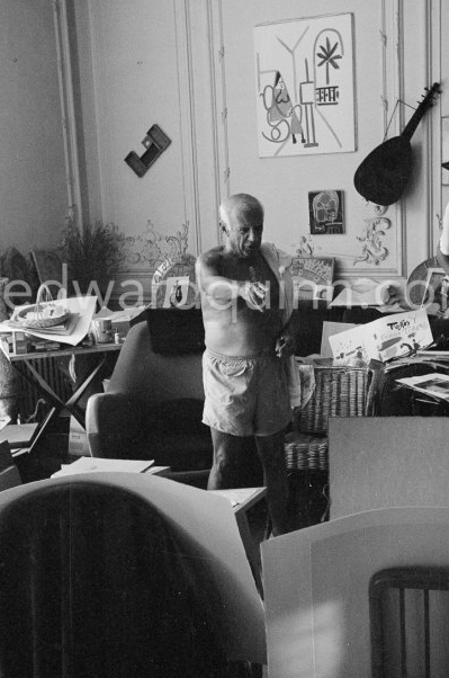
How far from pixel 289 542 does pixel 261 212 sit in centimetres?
211

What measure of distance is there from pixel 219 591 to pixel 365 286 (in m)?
4.36

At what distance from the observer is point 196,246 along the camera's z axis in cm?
640

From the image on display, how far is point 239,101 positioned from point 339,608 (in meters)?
5.10

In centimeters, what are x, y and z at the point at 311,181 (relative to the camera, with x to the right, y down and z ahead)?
(57, -103, 593)

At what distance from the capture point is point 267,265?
135 inches

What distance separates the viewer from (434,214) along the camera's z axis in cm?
560

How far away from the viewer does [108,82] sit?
6.48 m

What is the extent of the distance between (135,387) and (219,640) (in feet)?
8.57

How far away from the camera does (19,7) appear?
6036 millimetres

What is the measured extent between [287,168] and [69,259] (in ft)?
5.57

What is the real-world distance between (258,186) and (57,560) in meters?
4.75

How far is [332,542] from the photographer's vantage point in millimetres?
1322

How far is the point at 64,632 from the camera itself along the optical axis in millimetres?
1595

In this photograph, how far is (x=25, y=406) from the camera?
5.76 metres

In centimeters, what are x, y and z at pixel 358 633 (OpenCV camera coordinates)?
(20, 45, 139)

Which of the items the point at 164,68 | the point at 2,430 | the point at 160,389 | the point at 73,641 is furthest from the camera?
the point at 164,68

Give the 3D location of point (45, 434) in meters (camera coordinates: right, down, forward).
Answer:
(-0.98, 0.52, 4.92)

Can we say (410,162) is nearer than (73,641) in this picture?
No

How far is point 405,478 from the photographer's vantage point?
6.49ft

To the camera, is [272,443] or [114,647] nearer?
[114,647]

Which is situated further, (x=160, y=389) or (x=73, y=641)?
(x=160, y=389)

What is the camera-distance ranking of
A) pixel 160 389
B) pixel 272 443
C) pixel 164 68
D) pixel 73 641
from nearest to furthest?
pixel 73 641
pixel 272 443
pixel 160 389
pixel 164 68
